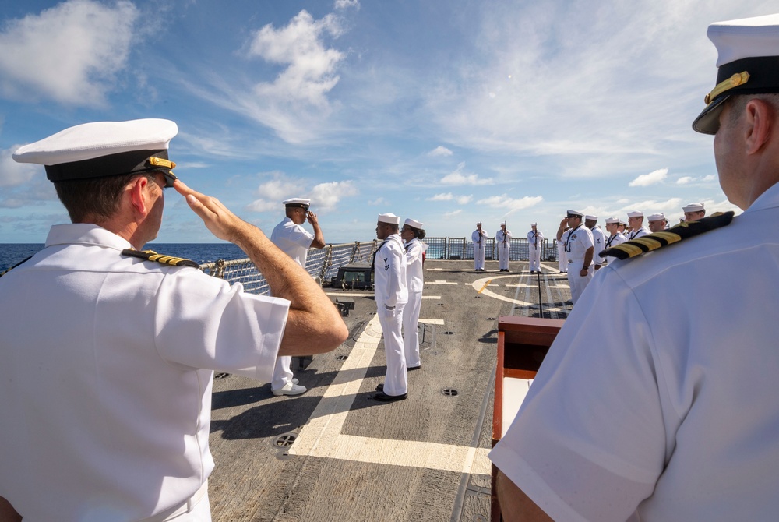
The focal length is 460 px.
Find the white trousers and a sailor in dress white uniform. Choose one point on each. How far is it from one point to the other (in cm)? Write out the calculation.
White trousers: at (393, 350), depth ~ 418.4 cm
Sailor in dress white uniform: at (298, 254), depth ~ 469.9 cm
Offset in the image plane ~ 132.2 cm
Depth offset = 469.9 - 418.4 = 51.5 cm
Distance = sqrt(offset in the image plane**2 + depth offset**2) = sqrt(132.2**2 + 51.5**2) = 141.9 cm
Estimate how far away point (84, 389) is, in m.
1.536
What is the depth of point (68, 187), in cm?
165.7
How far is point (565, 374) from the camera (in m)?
1.295
